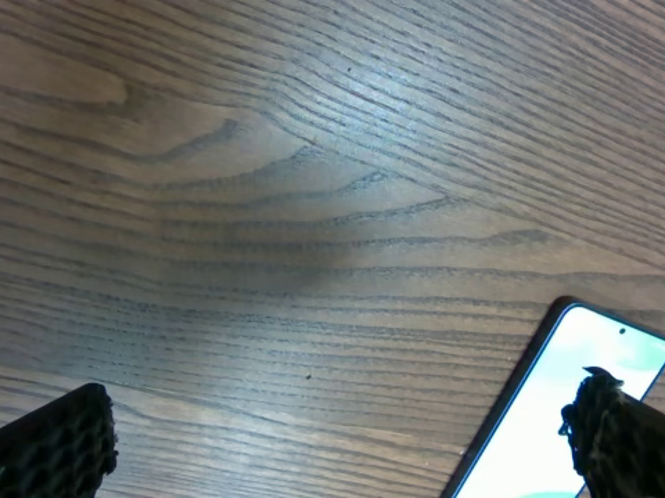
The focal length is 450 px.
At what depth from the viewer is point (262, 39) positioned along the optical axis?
0.542 ft

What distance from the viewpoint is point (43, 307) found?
7.06 inches

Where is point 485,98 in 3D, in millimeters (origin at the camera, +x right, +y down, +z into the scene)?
(63, -62, 186)

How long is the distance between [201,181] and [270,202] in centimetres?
2.8

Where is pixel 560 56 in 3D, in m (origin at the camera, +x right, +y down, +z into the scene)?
(0.095, -0.081, 0.187)

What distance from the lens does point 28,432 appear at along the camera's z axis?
69 mm

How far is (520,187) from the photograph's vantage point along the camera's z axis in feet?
0.66

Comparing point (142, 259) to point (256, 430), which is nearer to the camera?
point (142, 259)

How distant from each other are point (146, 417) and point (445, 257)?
0.15 m

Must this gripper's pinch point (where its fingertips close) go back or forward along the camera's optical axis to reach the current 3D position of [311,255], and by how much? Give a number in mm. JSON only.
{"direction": "forward", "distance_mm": 98}

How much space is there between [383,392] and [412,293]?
52mm

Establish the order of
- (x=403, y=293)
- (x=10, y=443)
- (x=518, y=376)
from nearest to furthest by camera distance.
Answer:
(x=10, y=443)
(x=403, y=293)
(x=518, y=376)

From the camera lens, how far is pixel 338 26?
169 millimetres

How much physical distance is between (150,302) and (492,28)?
0.18m

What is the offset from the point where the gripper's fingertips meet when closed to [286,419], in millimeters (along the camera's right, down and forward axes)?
(-21, 48, 119)

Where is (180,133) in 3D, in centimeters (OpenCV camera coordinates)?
(-5.7, -4.4, 17.0)

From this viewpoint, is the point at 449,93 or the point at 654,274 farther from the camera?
the point at 654,274

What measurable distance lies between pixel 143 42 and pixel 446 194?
0.13 meters

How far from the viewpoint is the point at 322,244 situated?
19.2 cm

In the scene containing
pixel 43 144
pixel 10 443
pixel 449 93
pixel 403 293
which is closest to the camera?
pixel 10 443

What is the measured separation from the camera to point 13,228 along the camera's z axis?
0.554 feet

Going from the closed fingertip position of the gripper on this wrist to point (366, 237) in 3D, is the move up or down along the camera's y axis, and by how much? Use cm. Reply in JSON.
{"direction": "up", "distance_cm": 3.9}

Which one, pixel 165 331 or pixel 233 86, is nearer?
pixel 233 86

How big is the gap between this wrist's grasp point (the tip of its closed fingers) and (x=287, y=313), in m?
0.10

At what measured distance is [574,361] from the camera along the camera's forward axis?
0.23 metres

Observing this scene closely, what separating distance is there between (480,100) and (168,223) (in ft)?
0.45

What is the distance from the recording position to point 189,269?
0.608 feet
